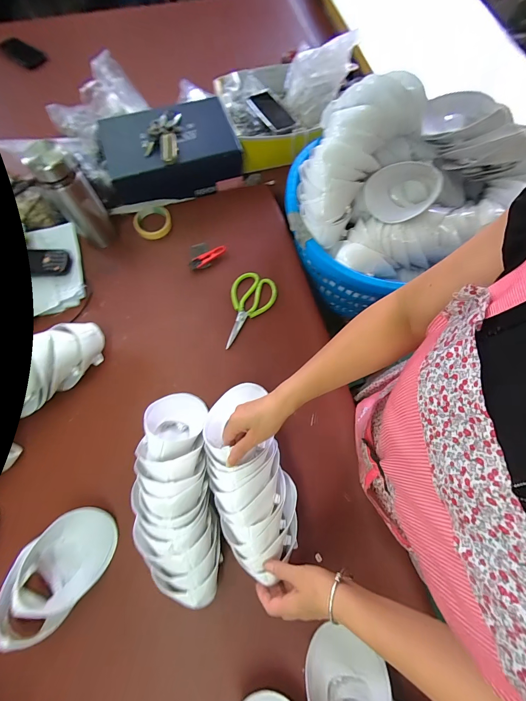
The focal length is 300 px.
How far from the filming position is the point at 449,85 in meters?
1.847

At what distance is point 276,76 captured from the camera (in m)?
0.843

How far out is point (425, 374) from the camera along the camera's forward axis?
0.256m

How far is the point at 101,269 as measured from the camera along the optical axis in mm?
726

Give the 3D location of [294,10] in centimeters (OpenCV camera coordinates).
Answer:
(12.6, -136.8, 121.2)

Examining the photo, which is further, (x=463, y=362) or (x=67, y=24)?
(x=67, y=24)

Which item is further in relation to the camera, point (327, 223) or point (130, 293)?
point (130, 293)

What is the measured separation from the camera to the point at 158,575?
457 millimetres

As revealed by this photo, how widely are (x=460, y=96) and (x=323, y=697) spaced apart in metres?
1.104

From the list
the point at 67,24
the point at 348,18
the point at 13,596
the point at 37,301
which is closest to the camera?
the point at 13,596

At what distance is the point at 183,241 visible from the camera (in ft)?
2.451

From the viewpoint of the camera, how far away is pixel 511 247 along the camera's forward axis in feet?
0.668

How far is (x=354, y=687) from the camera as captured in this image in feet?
1.504

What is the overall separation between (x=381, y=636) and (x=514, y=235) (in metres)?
0.442

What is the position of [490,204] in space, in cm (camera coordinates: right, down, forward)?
(48.0, -30.9, 63.5)

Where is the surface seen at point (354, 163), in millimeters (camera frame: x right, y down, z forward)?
(177, -362, 584)

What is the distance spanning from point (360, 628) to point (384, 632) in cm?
2.9

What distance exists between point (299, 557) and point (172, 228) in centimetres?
77.2

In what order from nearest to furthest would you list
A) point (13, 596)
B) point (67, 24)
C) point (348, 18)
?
point (13, 596) < point (67, 24) < point (348, 18)

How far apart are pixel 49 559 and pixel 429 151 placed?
110.5cm

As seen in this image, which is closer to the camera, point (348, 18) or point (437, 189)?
point (437, 189)

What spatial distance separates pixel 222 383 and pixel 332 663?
49.4cm

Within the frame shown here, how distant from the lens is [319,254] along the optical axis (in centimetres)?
63.1
